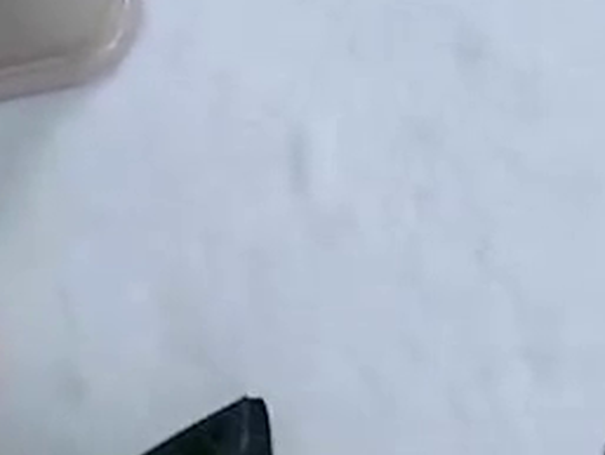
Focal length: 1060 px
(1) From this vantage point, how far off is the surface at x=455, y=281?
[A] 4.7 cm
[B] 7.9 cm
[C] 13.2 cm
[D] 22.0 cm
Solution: D
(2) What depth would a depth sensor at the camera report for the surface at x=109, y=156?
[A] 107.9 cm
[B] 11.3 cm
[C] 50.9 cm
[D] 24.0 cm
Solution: D
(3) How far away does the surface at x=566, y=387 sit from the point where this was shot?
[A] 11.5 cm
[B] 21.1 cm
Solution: B
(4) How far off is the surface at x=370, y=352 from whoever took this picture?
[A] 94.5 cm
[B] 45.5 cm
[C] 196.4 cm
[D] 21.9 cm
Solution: D
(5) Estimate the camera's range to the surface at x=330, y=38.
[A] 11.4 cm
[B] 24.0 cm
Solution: B
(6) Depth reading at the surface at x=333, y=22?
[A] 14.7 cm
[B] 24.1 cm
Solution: B
